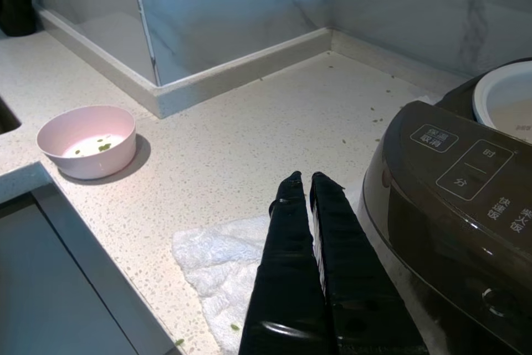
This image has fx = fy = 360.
(1) Estimate the camera's range to the dark-brown rice cooker.
Solution: approximately 15.2 centimetres
(2) Does the pale pink bowl measure less than 30 centimetres from side to side? True or false?
Solution: true
(3) Distance of the pale pink bowl relative to the dark-brown rice cooker?
Solution: approximately 51.6 centimetres
(4) Order the white towel and the pale pink bowl by distance to the camera: which is closest?
Solution: the white towel
